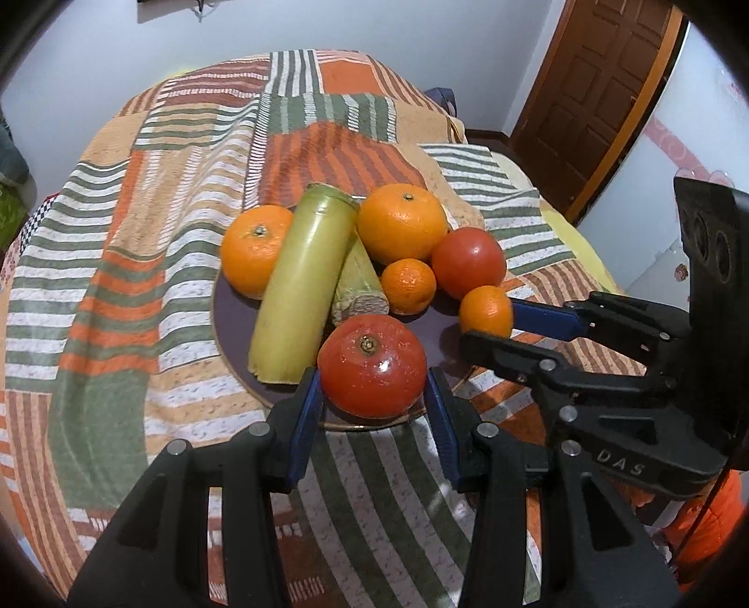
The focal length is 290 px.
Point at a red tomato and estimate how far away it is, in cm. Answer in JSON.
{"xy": [372, 365], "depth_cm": 10.5}
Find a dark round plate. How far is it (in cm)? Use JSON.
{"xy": [439, 328], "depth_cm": 19.1}
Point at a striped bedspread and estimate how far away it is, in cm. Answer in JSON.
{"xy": [154, 281], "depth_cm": 18.3}
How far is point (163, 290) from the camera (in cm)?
17.8
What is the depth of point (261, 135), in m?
0.30
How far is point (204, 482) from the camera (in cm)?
6.0
